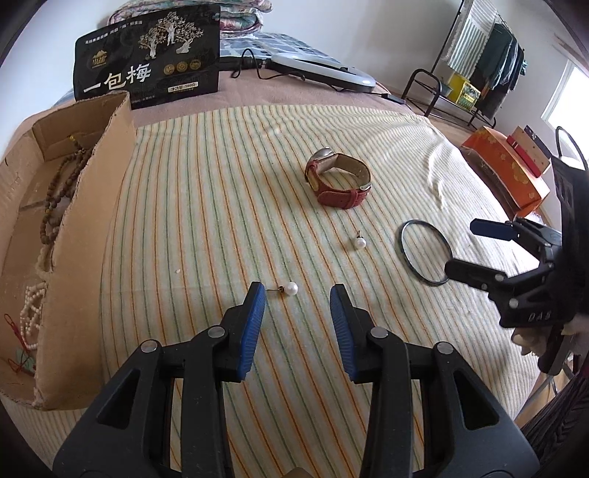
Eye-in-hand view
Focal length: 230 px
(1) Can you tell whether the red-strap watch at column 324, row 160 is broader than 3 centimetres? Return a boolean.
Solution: true
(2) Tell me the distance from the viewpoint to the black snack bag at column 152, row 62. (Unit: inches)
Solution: 8.1
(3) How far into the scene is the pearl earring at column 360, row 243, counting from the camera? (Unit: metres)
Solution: 0.169
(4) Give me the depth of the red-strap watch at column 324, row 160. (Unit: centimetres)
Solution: 19.5
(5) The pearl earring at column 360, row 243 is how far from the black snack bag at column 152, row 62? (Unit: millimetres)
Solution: 361
